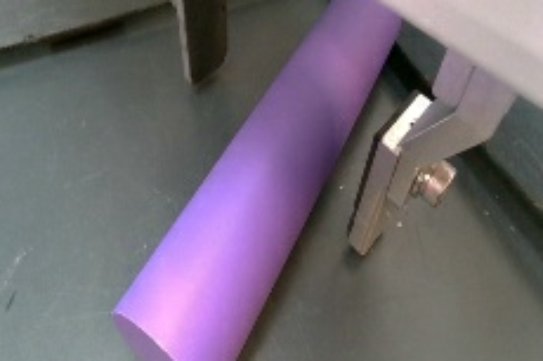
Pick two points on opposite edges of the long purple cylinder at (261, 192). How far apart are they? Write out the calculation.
Actual size: about 3.3 cm
Edges: (212, 168), (307, 216)
Apparent size = sqrt((307 - 212)^2 + (216 - 168)^2) = 106 px
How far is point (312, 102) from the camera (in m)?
0.125
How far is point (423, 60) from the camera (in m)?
0.165
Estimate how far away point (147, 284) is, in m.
0.092
